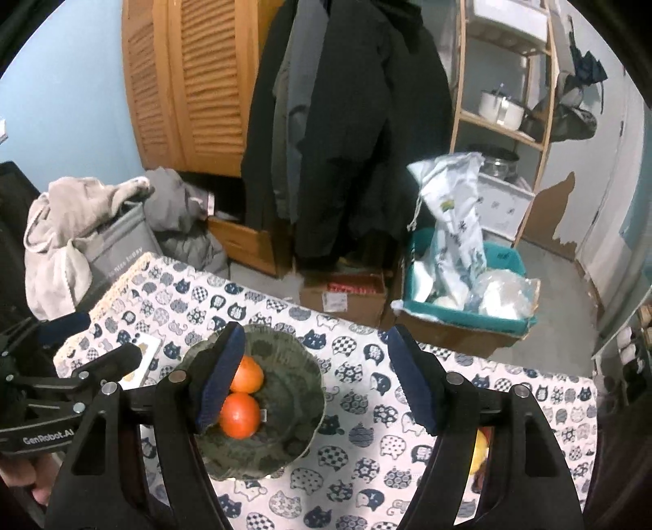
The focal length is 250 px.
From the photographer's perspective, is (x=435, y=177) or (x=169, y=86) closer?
(x=435, y=177)

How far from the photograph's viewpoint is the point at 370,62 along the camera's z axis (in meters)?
0.388

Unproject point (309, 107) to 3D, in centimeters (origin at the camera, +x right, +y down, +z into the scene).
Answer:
(-1.2, -32.8, 45.6)

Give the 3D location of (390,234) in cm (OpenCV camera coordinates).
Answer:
(19.2, -7.4, 61.8)

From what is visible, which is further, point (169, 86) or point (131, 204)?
point (169, 86)

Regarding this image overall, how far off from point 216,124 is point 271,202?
0.335 m

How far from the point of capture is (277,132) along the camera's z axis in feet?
1.702

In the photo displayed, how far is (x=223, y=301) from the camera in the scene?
0.467 metres

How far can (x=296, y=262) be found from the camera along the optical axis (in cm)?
102.1

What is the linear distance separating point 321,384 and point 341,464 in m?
0.124

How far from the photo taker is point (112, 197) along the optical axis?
559 millimetres

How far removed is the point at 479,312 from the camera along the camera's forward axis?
478mm

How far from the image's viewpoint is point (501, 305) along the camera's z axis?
469 mm

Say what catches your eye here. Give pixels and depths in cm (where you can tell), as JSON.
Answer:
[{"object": "cardboard box", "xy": [346, 298], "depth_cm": 76.5}, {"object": "bowl", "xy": [293, 391], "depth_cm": 34.6}, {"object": "teal bin", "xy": [501, 261], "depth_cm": 60.7}, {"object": "yellow fruit", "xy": [479, 449]}]

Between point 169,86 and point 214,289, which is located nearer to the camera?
point 214,289

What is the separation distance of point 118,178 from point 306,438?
1.253 m

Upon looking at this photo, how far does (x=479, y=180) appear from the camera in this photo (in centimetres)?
55.9

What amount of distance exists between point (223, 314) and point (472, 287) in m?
0.549
